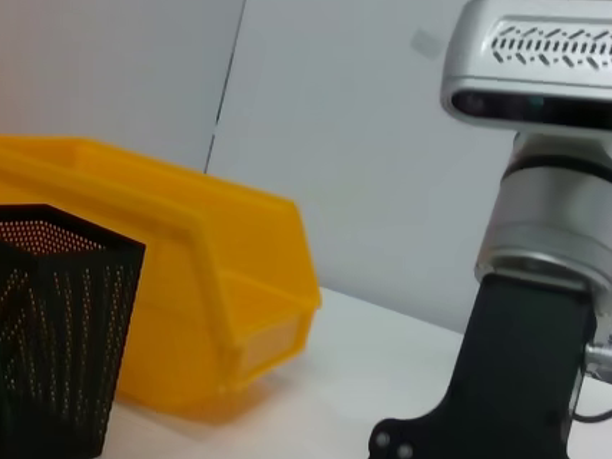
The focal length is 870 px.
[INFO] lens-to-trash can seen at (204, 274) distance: 469 millimetres
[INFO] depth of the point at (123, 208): 479 millimetres
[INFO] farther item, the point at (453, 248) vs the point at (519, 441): the point at (453, 248)
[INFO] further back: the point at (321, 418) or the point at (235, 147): the point at (235, 147)
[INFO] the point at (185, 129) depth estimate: 886 millimetres
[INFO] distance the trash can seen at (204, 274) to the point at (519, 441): 202 millimetres
